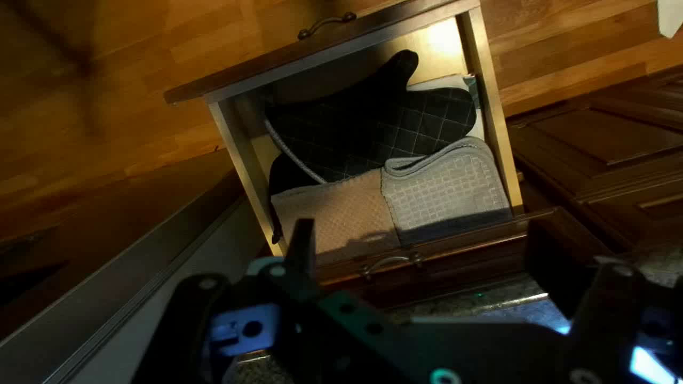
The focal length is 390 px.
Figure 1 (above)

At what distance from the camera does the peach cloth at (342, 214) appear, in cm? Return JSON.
{"value_cm": 69.9}
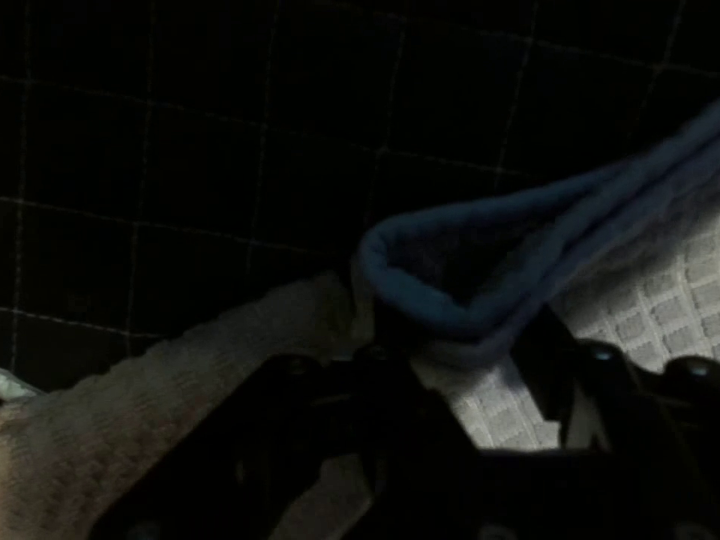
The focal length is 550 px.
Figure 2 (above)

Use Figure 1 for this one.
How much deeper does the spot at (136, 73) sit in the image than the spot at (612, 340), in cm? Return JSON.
{"value_cm": 122.8}
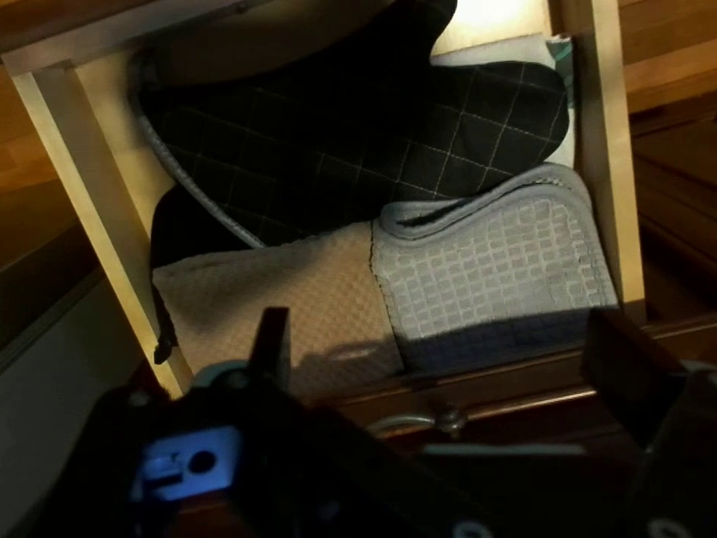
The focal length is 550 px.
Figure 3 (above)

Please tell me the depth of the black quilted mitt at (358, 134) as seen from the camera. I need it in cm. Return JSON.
{"value_cm": 45.8}
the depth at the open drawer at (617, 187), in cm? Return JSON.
{"value_cm": 43.9}
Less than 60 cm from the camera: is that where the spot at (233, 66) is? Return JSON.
{"value": true}
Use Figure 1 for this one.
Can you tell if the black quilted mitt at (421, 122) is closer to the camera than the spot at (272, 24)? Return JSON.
{"value": true}
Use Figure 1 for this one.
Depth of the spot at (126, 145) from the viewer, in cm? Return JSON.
{"value_cm": 140.6}
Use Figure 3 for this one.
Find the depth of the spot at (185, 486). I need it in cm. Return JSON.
{"value_cm": 11.2}
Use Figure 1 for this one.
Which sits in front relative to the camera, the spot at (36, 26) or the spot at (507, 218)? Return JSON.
{"value": "spot at (507, 218)"}
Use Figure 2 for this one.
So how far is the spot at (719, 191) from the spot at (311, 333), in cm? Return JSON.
{"value_cm": 12.8}
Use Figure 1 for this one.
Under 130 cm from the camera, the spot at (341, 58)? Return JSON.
{"value": true}
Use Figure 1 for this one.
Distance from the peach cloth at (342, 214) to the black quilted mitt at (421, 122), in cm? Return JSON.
{"value_cm": 20.9}
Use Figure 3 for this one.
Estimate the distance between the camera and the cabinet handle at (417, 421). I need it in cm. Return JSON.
{"value_cm": 37.4}
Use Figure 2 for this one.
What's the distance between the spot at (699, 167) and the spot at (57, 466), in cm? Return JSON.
{"value_cm": 19.7}
